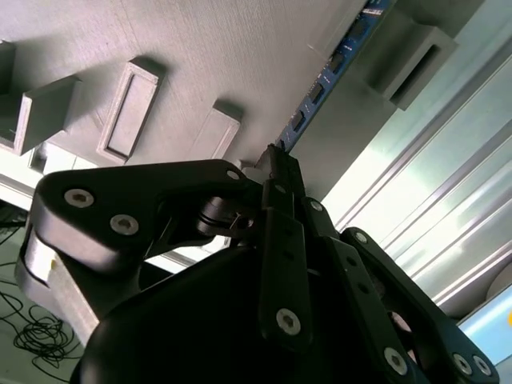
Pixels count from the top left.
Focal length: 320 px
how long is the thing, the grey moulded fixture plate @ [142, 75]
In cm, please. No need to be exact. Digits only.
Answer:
6
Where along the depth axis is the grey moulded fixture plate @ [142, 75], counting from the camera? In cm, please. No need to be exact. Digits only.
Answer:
16
